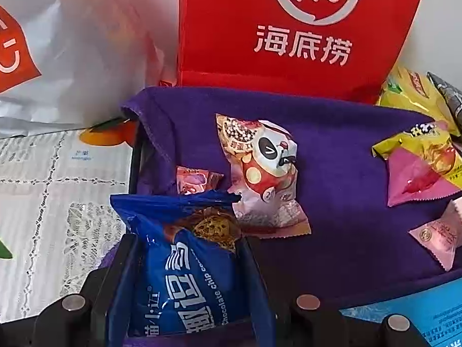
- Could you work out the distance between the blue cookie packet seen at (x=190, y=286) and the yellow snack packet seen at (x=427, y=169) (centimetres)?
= 25.5
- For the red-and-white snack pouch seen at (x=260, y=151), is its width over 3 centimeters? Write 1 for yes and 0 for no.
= 1
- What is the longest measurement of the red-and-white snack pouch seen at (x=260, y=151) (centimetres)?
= 8.2
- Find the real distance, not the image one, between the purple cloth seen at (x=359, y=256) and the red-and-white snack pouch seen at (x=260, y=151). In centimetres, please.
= 11.6
